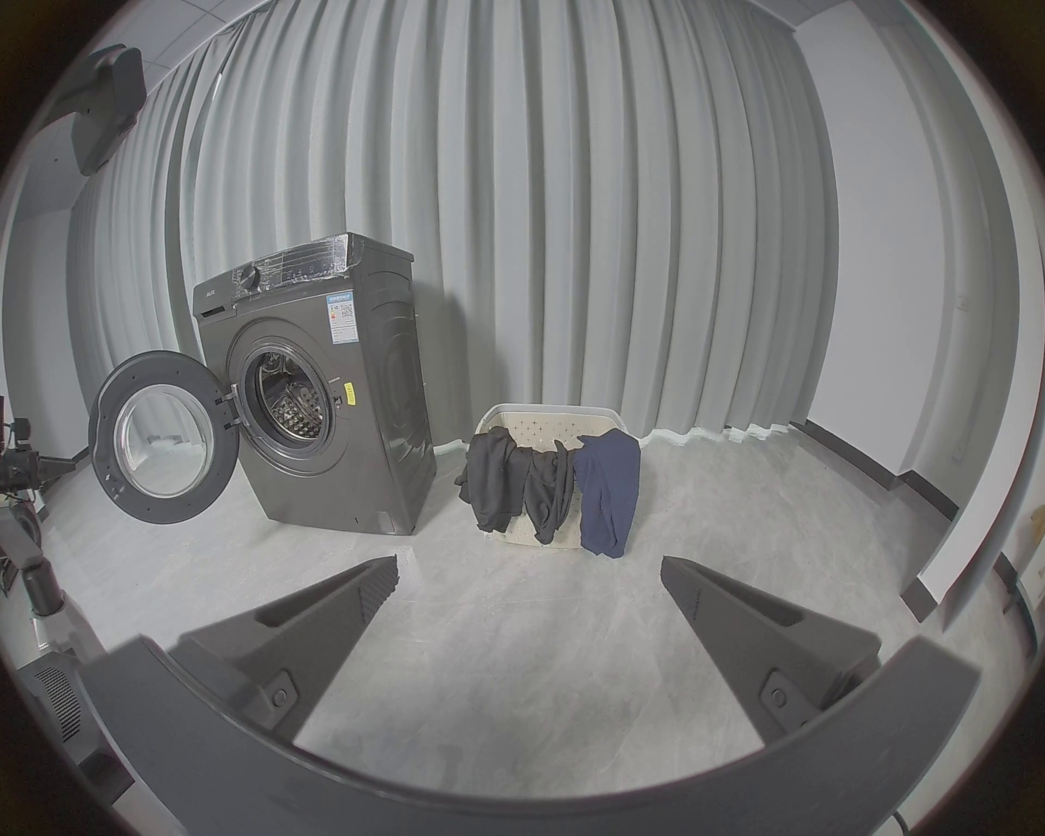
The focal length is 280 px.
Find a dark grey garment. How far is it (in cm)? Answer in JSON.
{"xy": [549, 480], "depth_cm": 63.0}
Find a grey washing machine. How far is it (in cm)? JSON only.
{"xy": [295, 312], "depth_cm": 51.7}
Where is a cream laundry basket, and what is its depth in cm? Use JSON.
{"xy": [535, 425], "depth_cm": 88.3}
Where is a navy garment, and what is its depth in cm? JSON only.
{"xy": [607, 460], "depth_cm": 58.7}
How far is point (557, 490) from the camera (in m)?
0.62
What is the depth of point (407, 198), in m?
0.85
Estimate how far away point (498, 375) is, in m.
1.25
